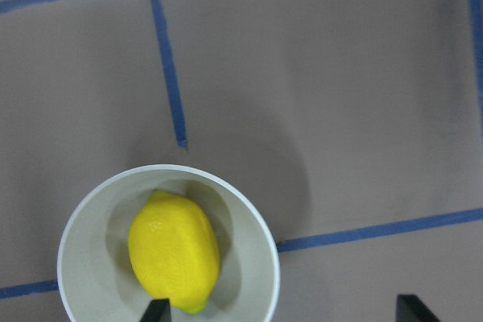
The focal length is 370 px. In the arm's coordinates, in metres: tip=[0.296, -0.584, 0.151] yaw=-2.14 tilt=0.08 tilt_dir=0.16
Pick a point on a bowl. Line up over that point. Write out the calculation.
Bowl: pixel (104, 298)
Spot straight below the gripper: (279, 253)
Gap right in the picture ≈ -0.134 m
Gap up in the picture ≈ -0.042 m
Picture right, in the arm's axes = (cos(yaw), sin(yaw)) = (cos(-2.14), sin(-2.14)) = (-0.539, -0.842)
Picture up, in the arm's axes = (-sin(yaw), cos(yaw)) = (0.842, -0.539)
Move = gap right × picture right + gap up × picture up = -0.134 × (-0.539, -0.842) + (-0.042) × (0.842, -0.539) = (0.037, 0.135) m
Goal = tip + move = (0.296, -0.584) + (0.037, 0.135) = (0.333, -0.449) m
Distance to move = √(0.037² + 0.135²) = 0.140 m
Lined up before moving (within 0.02 m)? 0.140 ≥ 0.02, so no
